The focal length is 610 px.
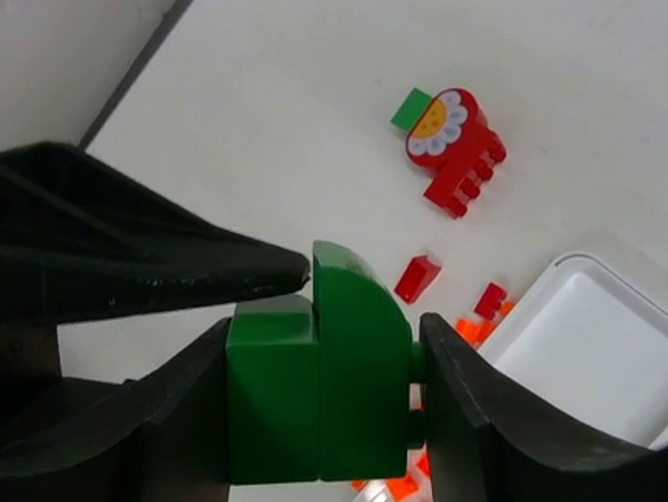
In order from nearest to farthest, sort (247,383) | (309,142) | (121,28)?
1. (247,383)
2. (309,142)
3. (121,28)

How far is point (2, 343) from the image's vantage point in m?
0.167

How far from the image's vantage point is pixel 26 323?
126 millimetres

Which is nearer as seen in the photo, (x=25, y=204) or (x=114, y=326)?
(x=25, y=204)

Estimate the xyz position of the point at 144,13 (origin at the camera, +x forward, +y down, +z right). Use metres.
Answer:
(0.711, -0.276, -0.220)

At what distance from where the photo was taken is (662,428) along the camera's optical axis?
0.349 m

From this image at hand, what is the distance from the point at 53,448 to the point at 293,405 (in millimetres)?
57

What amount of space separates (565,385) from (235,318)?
306 millimetres

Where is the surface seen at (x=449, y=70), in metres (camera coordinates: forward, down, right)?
(0.475, -0.142, 0.091)

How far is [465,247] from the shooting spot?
437 millimetres

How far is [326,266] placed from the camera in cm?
12.3

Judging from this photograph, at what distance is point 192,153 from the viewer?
58.4cm

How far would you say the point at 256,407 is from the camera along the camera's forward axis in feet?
0.404

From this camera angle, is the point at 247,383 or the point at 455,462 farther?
the point at 247,383

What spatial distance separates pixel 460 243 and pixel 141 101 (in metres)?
0.380

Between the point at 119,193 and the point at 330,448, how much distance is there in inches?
3.56

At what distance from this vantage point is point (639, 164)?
0.393 metres

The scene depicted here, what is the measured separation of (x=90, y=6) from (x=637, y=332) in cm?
62.4

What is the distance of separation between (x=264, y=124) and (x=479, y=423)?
496 millimetres

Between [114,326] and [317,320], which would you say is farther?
[114,326]

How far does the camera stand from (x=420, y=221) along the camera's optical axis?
45.8 centimetres

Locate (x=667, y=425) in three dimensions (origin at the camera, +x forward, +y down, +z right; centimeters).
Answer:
(34.9, 10.2, 19.6)

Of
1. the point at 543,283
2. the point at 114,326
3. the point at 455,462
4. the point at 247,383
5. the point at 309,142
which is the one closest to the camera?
the point at 455,462
